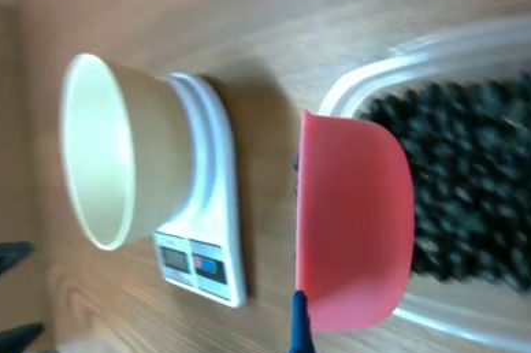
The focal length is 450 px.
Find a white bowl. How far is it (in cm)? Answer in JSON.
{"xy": [134, 199], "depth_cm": 33.9}
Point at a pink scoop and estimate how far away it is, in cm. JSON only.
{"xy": [333, 216], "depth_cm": 12.6}
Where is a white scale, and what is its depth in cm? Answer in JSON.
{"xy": [199, 237], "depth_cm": 43.2}
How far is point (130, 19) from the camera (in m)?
0.530
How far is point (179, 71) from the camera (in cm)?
46.0
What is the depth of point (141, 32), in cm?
51.4
